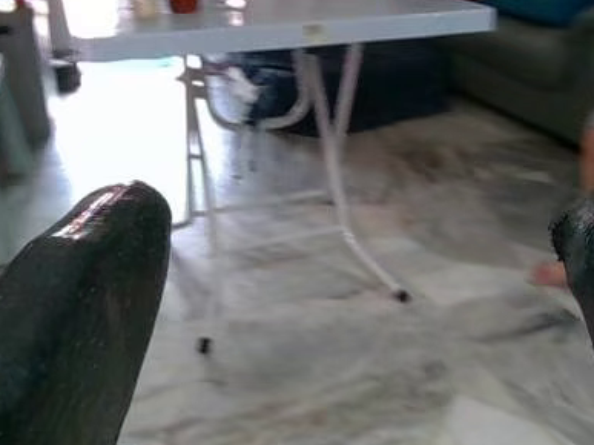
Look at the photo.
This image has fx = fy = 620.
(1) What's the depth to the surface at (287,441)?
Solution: around 1.129 m
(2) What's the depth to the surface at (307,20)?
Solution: around 1.049 m
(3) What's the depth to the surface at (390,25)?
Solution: around 1.085 m
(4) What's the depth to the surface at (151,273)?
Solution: around 0.097 m
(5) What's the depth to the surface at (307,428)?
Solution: around 1.148 m
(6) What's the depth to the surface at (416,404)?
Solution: around 1.177 m
